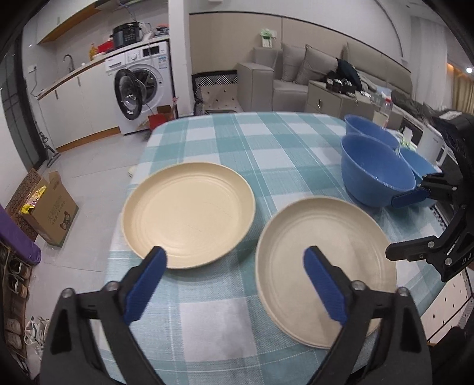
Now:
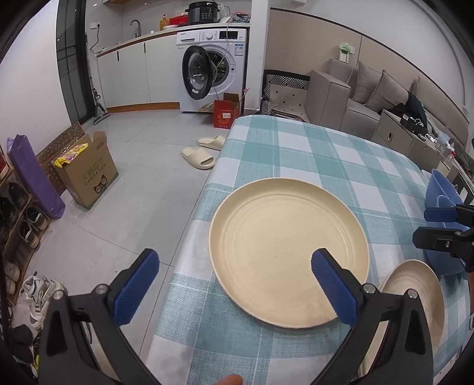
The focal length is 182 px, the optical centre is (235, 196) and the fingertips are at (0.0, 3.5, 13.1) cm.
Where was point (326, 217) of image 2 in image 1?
[217, 184]
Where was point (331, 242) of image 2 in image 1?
[221, 202]
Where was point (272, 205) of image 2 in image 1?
[171, 187]
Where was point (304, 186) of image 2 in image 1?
[195, 165]
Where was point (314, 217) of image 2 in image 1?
[206, 187]
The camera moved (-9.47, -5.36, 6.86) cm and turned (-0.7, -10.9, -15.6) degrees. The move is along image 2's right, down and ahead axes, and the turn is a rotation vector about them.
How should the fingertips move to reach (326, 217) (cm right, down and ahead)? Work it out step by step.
Same point in image 1: (217, 184)
Lens distortion: too large to triangulate
Estimated depth ≈ 23.4 cm
Right of the camera ≈ 12.8 cm
Down from the camera ≈ 3.0 cm
From the fingertips = (right, down, depth) − fingertips = (12.8, 3.0, 23.4) − (0.0, 3.5, 13.1) = (12.8, -0.5, 10.3) cm
Would closing now pinch that exact spot? no
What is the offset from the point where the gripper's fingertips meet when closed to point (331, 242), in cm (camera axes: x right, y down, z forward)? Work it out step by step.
Same point in image 1: (221, 202)
Lens distortion: too large to triangulate
Estimated depth ≈ 21.0 cm
Right of the camera ≈ 12.6 cm
Down from the camera ≈ 6.1 cm
From the fingertips = (right, down, depth) − fingertips = (12.6, 6.1, 21.0) − (0.0, 3.5, 13.1) = (12.6, 2.6, 7.9) cm
Would closing now pinch that exact spot? no
